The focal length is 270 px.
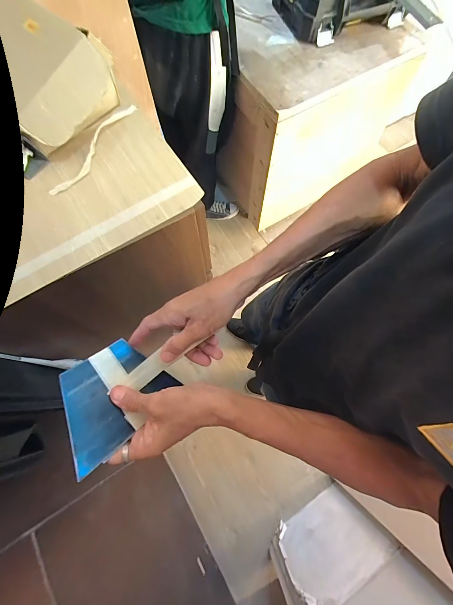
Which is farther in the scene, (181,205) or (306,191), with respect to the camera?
(306,191)

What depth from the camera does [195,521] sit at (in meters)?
1.19

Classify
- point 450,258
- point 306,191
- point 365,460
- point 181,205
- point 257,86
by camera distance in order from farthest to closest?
point 306,191, point 257,86, point 181,205, point 365,460, point 450,258

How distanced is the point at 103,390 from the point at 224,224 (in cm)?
140.3

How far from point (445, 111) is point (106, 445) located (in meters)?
0.45

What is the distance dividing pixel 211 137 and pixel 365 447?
1157mm

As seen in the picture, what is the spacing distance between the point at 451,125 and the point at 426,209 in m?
0.10

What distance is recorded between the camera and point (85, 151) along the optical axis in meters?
0.55

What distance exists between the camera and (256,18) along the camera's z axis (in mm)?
929

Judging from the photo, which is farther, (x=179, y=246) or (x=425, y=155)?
(x=179, y=246)

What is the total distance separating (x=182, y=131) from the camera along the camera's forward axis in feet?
3.41

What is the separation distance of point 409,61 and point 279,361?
1.28 m

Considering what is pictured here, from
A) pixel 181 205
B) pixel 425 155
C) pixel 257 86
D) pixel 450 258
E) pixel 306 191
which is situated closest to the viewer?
pixel 450 258

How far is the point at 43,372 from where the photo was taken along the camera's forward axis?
0.66m

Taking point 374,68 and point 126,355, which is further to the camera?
point 374,68

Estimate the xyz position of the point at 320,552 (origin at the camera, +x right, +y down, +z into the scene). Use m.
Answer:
(0.327, 0.866, 0.942)

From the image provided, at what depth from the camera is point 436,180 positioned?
205 mm

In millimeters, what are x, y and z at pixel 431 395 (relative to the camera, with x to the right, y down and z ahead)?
(132, 60, 176)

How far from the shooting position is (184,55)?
779 millimetres

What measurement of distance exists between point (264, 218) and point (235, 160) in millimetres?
330

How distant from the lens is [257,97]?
87.0 cm

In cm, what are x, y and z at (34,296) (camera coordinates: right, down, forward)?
(-33.4, -1.1, 47.4)

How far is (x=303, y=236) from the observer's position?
314mm
